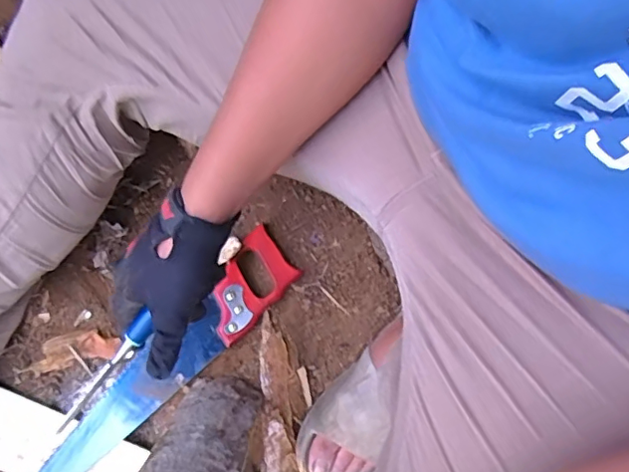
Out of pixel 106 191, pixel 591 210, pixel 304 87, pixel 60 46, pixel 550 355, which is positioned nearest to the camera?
pixel 591 210

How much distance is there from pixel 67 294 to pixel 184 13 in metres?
0.379

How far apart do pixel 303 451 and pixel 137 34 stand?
48.9 centimetres

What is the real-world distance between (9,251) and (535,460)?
550 millimetres

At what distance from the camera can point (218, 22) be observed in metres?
0.556

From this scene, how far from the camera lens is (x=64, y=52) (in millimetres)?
533

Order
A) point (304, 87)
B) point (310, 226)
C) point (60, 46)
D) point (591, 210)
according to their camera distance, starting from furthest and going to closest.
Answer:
point (310, 226), point (60, 46), point (304, 87), point (591, 210)

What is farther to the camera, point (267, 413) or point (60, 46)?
point (267, 413)

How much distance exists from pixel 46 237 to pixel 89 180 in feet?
0.271

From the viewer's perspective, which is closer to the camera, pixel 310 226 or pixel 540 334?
pixel 540 334

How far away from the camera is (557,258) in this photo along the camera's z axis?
31.9 cm

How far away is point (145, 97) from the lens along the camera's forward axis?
527 mm

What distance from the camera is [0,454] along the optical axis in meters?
0.642

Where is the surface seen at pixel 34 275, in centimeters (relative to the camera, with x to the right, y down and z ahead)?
(-32.2, 4.6, 62.0)

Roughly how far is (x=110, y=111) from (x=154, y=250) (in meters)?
0.190

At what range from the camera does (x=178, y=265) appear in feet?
1.460

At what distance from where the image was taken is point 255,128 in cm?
42.4

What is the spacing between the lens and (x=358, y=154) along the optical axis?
461 millimetres

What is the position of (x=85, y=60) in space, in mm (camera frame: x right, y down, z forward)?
(-222, -168, 532)

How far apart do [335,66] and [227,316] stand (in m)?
0.370

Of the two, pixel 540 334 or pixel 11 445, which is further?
pixel 11 445

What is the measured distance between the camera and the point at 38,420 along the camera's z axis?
2.136 ft

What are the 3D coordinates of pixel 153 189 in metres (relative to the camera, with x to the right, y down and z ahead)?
(-0.217, -0.061, 0.739)
